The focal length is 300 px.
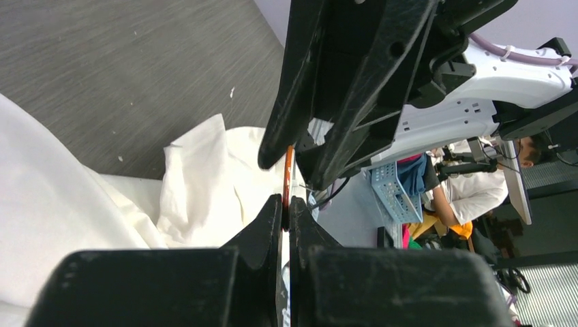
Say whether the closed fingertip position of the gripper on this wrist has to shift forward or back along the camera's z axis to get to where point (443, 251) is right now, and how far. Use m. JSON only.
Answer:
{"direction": "back", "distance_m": 0.116}

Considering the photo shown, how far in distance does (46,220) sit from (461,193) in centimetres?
188.0

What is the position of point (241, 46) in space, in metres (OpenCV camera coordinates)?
(-0.091, -0.226, 0.563)

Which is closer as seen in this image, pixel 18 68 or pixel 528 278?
pixel 18 68

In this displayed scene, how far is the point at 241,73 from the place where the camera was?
1.753 ft

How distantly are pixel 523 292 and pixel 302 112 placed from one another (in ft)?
14.335

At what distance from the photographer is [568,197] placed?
3702 millimetres

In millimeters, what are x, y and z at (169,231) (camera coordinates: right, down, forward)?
(-118, 66, 288)

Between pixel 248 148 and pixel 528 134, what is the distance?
1.415ft

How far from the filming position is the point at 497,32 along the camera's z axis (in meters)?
0.599

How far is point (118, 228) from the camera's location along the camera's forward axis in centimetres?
25.3

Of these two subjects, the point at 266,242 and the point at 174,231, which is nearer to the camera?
the point at 266,242

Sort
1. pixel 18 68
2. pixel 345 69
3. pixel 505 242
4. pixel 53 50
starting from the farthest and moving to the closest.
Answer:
pixel 505 242, pixel 53 50, pixel 18 68, pixel 345 69

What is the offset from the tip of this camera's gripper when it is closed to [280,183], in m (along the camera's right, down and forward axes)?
(-0.011, 0.014, 0.346)

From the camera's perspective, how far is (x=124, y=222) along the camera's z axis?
0.258m

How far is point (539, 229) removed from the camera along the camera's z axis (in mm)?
3651

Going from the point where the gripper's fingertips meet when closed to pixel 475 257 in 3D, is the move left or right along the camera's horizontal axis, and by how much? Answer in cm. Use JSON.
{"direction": "right", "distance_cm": 2.5}

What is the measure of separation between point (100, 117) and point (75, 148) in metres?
0.044

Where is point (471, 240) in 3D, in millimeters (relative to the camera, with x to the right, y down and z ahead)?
(1664, 699, 2661)

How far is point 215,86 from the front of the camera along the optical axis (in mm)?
462

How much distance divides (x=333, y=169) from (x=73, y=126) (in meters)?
0.264

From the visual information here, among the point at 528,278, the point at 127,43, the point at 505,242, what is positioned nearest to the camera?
the point at 127,43

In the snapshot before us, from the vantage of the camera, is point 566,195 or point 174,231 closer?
point 174,231

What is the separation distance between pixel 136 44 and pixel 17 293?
291mm

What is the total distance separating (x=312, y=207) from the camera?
53.1 cm

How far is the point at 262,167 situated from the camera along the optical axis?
0.159 meters

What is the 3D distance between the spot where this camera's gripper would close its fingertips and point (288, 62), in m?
0.077
